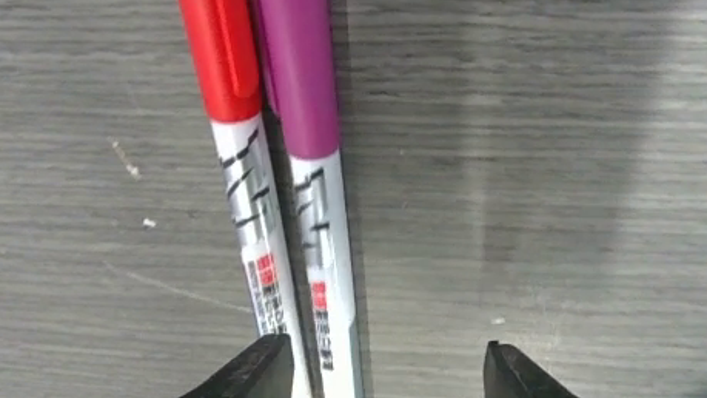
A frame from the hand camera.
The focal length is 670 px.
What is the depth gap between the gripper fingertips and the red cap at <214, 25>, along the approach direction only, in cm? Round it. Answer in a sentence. For the fingertips to be even with the red cap at <214, 25>, the arm must advance 2cm.
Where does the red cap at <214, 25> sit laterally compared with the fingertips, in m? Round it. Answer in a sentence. The left/right displacement of the red cap at <214, 25> relative to the tool tip is 0.03m to the left.
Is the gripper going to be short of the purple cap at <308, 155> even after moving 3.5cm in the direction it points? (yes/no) No.
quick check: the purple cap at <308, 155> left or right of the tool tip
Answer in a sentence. To line up with the purple cap at <308, 155>, the gripper must shift left.
